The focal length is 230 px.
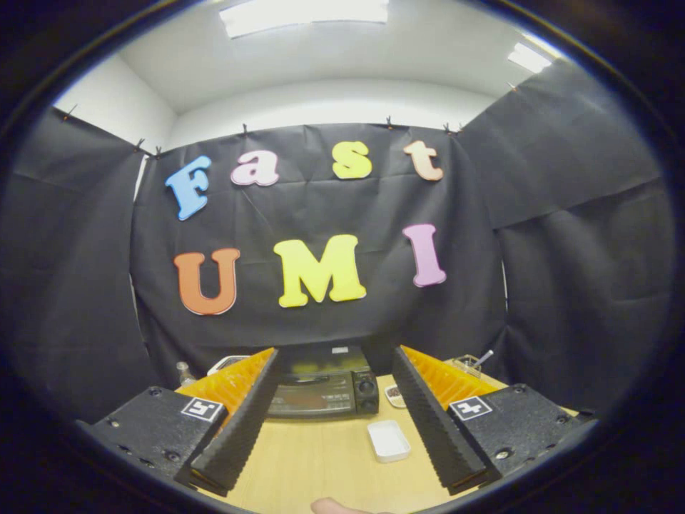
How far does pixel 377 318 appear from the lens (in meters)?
0.882

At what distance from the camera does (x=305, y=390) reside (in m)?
0.568

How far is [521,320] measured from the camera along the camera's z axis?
30.34 inches

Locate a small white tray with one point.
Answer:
(389, 440)

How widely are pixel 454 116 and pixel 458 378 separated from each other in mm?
1770

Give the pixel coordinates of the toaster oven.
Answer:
[322, 392]

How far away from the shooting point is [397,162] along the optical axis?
1.029 m

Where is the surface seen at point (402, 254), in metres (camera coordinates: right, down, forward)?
(0.249, -0.012, 0.939)

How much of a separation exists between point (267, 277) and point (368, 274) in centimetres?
40.8

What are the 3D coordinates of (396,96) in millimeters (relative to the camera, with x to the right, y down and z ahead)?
(384, -1301, 1181)

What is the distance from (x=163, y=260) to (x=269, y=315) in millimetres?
585

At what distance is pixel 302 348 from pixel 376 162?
1013 millimetres

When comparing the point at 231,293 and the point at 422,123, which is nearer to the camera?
the point at 231,293

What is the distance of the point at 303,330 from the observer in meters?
0.853

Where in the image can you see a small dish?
(395, 394)

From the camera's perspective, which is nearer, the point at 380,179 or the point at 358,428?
the point at 358,428

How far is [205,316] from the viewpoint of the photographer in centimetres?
80.3

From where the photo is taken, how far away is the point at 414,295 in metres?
0.906

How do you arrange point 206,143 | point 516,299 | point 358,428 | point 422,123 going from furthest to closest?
point 422,123 > point 206,143 > point 516,299 > point 358,428

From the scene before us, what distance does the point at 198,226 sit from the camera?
872 mm
